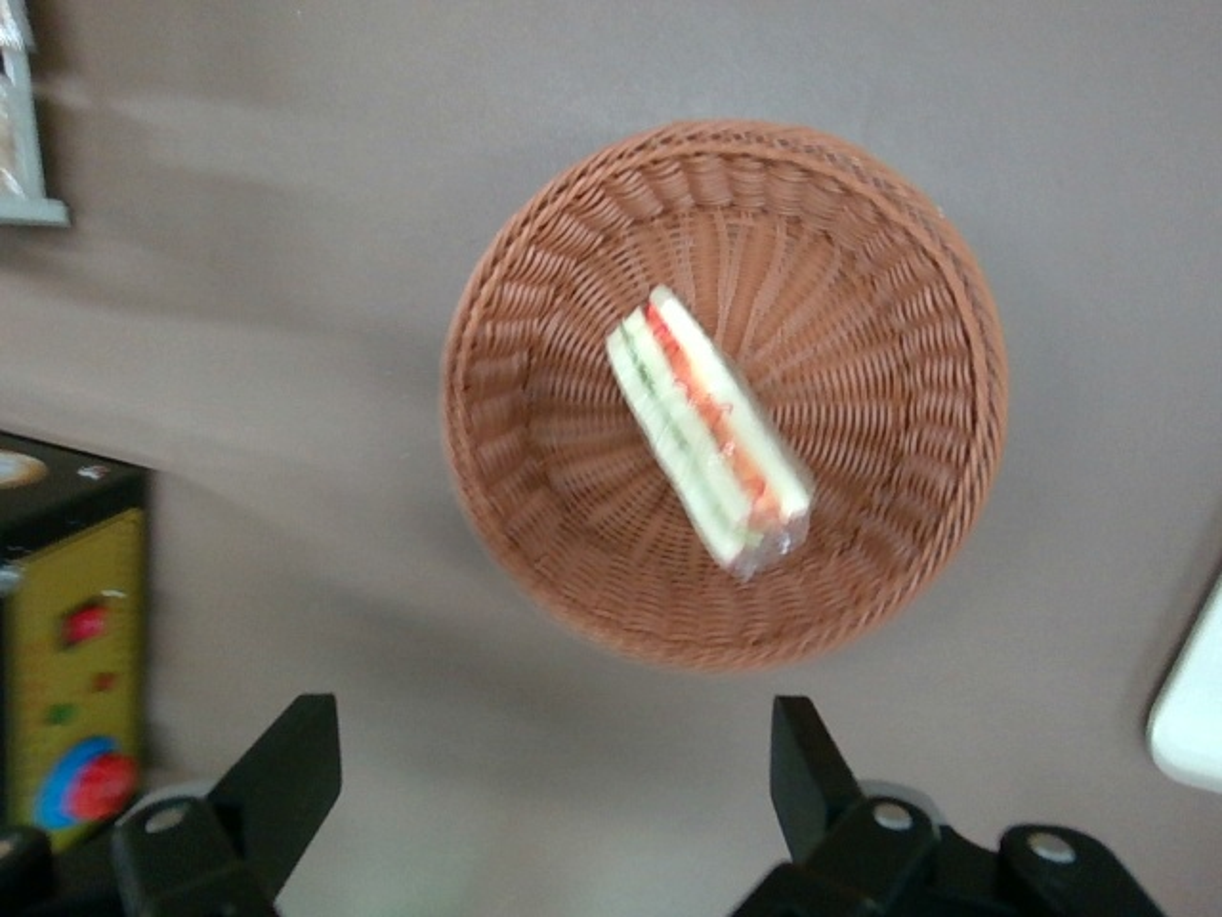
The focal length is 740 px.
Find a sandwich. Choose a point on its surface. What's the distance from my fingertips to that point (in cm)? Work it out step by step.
Where the fingertips would meet: at (561, 705), depth ≈ 16.3 cm
Sandwich: at (709, 436), depth ≈ 34.6 cm
Forward = object depth − fingertip depth = 34.6 − 16.3 = 18.3 cm
Right of the fingertips ≈ 5.6 cm
Down from the fingertips ≈ -6.7 cm
Total distance = √(forward² + right² + down²) = √(18.3² + 5.6² + (-6.7)²) = 20.3 cm
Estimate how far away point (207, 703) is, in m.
0.536
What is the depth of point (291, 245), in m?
0.437
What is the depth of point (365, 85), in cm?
40.8
